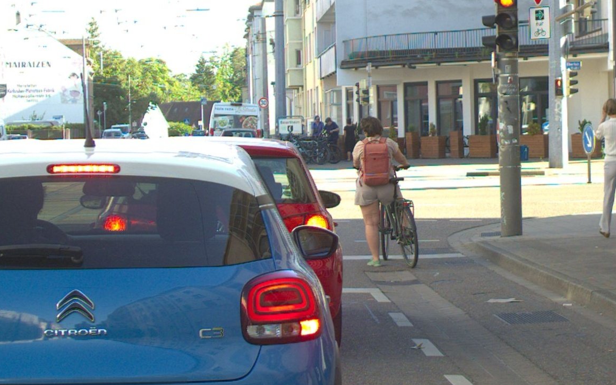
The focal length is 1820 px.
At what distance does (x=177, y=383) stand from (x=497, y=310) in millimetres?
9903

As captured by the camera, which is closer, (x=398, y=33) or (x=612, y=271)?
(x=612, y=271)

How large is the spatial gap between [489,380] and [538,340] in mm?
2074

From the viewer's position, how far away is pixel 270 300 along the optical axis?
589 cm

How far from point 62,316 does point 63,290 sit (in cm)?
10

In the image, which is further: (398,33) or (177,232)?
(398,33)

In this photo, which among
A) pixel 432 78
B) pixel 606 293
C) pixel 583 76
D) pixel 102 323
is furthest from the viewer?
pixel 432 78

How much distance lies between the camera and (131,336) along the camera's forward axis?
5595 mm

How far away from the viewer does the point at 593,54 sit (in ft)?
210

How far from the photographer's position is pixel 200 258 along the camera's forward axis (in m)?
5.67

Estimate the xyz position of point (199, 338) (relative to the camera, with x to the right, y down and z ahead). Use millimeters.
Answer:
(-335, 447, 5655)

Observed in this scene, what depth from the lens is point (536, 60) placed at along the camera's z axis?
2700 inches

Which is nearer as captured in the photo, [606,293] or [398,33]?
[606,293]

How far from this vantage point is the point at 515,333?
13.7 m

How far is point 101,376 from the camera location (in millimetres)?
5568

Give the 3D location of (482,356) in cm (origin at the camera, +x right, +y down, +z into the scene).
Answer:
(118, 111, 1237)

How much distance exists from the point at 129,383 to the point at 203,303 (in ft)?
1.10

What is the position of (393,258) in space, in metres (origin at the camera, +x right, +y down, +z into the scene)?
(0.96, 0.74, 20.40)

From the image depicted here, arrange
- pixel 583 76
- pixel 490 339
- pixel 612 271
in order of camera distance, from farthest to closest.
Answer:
pixel 583 76 → pixel 612 271 → pixel 490 339

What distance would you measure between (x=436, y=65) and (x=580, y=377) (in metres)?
61.9

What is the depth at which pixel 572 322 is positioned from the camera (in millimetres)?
14094

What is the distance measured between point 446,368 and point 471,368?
174 millimetres

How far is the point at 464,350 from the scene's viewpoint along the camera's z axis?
12619mm
